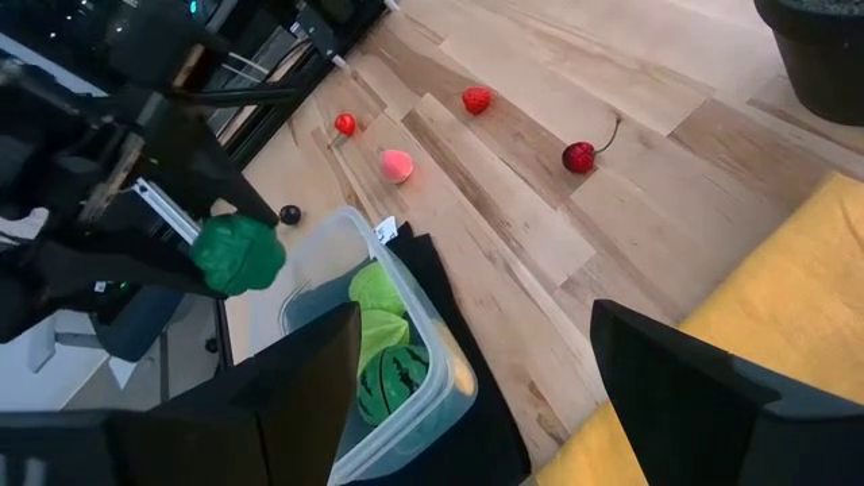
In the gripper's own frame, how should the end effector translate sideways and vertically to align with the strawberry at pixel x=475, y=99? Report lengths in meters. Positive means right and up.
0.020, 0.039

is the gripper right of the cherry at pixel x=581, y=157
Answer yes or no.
No.

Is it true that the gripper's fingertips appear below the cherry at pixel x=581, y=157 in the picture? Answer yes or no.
Yes.

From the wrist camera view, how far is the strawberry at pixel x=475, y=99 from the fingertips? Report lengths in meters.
0.334

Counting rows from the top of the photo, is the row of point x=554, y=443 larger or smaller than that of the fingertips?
Larger.

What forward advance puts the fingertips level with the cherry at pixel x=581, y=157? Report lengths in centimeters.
22.3

